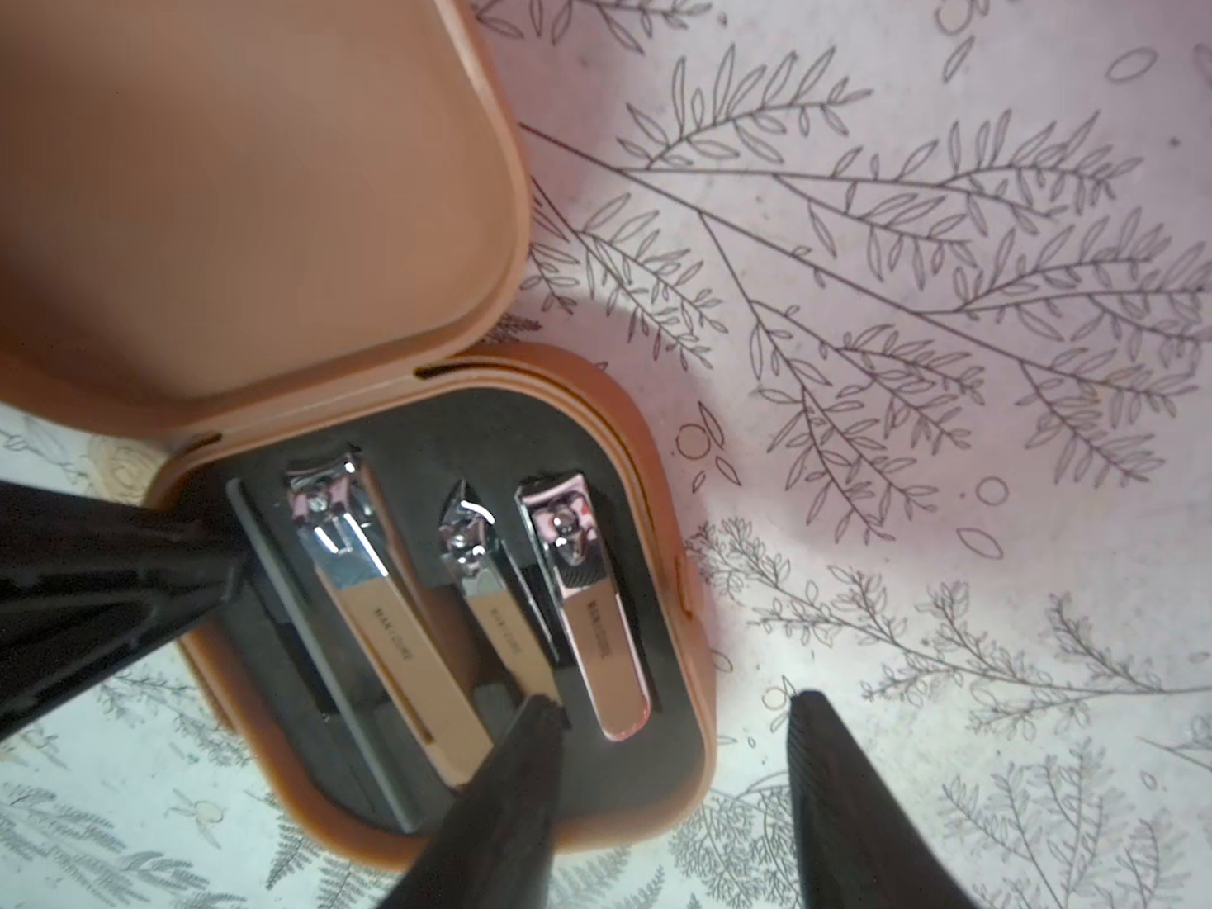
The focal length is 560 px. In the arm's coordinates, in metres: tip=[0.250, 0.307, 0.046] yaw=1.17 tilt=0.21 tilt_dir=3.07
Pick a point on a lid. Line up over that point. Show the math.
Lid: at (189, 144)
Where the gripper would land: (682, 650)
Gap right in the picture: about -0.077 m
Gap up in the picture: about 0.089 m
Picture right, in the arm's axes = (cos(yaw), sin(yaw)) = (cos(1.17), sin(1.17)) = (0.390, 0.921)
Picture up, in the arm's axes = (-sin(yaw), cos(yaw)) = (-0.921, 0.390)
Move = gap right * picture right + gap up * picture up = -0.077 * (0.390, 0.921) + 0.089 * (-0.921, 0.390) = (-0.112, -0.036) m
Goal = tip + move = (0.250, 0.307) + (-0.112, -0.036) = (0.138, 0.271) m
Distance to move = sqrt((-0.112)^2 + (-0.036)^2) = 0.118 m
Lined up already (within 0.02 m)? 0.118 >= 0.02, so no
